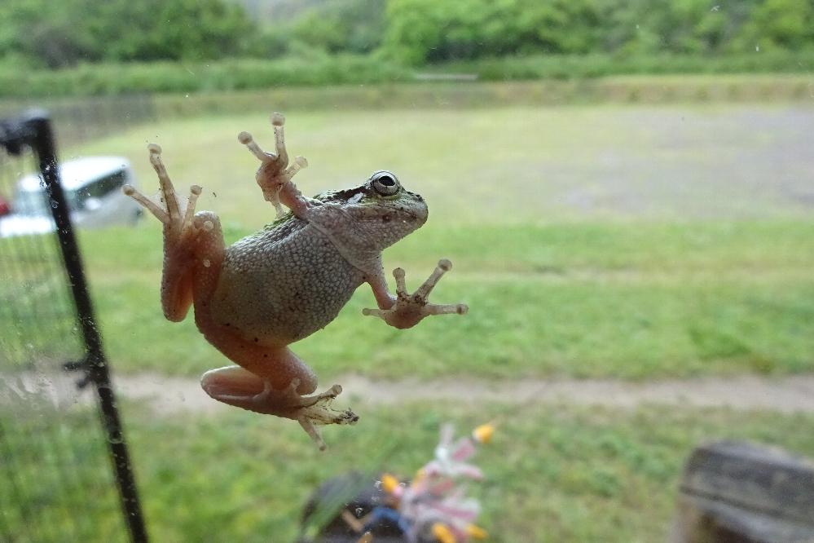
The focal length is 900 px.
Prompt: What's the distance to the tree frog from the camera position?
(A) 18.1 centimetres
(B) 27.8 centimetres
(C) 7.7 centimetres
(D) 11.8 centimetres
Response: D

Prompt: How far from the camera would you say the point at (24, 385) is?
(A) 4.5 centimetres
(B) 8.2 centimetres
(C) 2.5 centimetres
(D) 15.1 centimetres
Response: D

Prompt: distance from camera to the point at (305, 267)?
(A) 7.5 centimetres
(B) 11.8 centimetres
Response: B

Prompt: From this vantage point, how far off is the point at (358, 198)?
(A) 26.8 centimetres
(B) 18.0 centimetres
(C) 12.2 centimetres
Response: C

